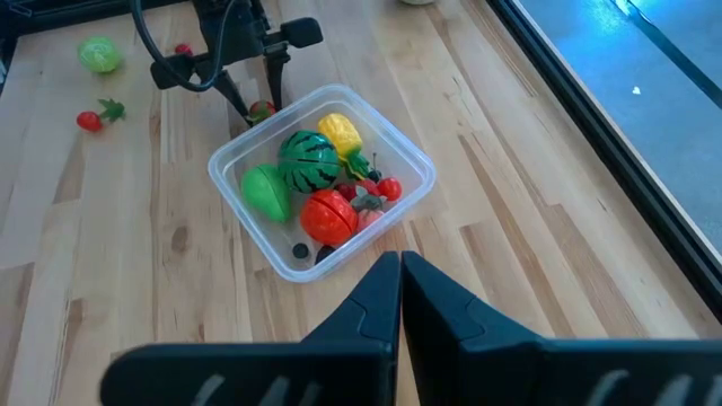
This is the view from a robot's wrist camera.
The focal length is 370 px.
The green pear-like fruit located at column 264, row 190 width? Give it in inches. 1.5 in
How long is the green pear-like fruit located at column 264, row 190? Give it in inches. 2.4 in
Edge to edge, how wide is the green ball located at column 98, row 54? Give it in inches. 1.9 in
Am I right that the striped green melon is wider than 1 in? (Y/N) Y
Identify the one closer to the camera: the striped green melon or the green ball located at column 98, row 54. the striped green melon
